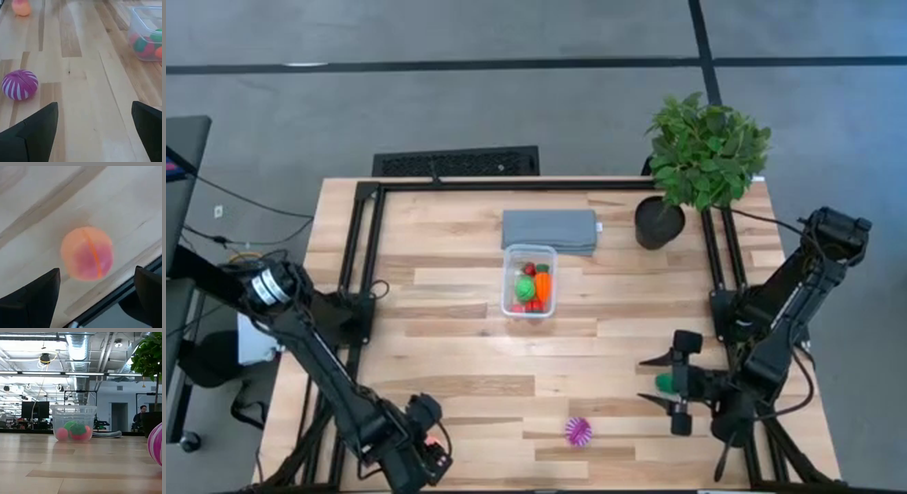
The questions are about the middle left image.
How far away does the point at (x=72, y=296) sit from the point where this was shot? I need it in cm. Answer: 19.0 centimeters
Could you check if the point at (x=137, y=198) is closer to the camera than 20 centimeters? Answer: yes
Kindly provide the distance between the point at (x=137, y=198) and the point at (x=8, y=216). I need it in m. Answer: 0.135 meters
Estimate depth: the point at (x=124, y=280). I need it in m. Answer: 0.194 meters
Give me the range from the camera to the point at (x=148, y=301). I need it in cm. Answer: 8.6 centimeters
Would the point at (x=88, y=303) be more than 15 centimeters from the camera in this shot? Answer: yes
